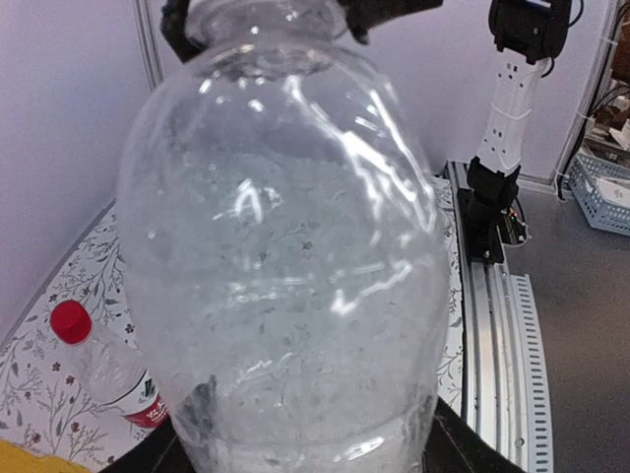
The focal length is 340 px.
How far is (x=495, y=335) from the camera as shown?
0.42 metres

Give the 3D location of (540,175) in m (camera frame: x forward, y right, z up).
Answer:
(0.686, 0.563, 0.138)

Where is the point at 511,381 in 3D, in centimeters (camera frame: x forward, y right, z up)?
(36.3, 26.6, -19.9)

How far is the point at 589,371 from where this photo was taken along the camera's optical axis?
0.35 meters

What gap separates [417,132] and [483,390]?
558 millimetres

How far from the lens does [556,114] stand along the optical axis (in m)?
0.58

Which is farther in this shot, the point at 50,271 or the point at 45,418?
the point at 50,271

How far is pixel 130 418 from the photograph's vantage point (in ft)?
0.90

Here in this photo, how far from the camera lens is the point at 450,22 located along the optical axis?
1.743ft

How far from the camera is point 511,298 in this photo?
46.0 cm

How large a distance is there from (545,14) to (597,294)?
47.8 cm

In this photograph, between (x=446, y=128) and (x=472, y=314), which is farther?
(x=446, y=128)

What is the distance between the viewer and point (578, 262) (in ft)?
1.66

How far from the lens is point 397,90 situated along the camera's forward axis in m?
0.66

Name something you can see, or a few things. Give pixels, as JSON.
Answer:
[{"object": "clear bottle", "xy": [285, 246]}]

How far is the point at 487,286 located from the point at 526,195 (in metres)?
0.31

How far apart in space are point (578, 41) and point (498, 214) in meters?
0.42

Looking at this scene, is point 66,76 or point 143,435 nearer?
point 143,435
